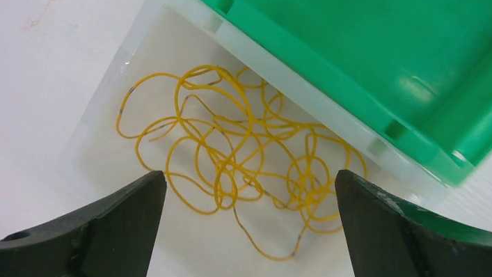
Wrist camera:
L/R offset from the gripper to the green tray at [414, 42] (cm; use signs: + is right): 10.1
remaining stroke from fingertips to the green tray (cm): 8.0
